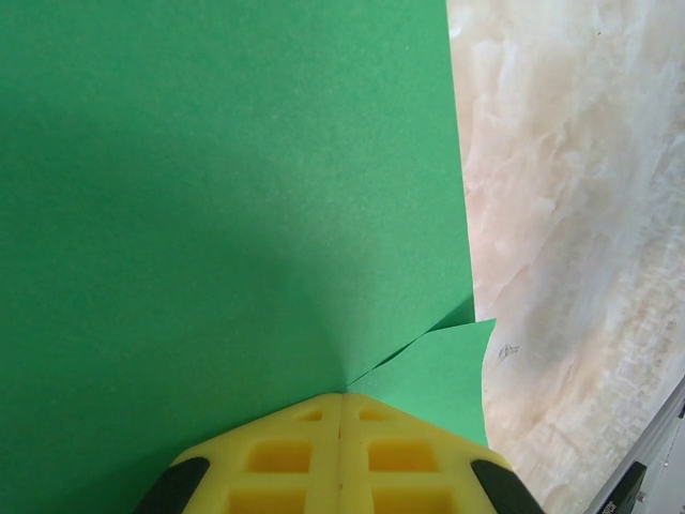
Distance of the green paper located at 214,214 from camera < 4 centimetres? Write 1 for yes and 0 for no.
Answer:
0
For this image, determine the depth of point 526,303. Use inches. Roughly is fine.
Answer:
6 inches
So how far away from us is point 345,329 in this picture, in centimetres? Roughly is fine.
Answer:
9 centimetres
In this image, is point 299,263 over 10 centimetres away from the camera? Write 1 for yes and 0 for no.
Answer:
0
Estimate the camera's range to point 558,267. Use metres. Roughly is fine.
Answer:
0.15 metres
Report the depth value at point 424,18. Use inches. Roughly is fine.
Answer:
3 inches
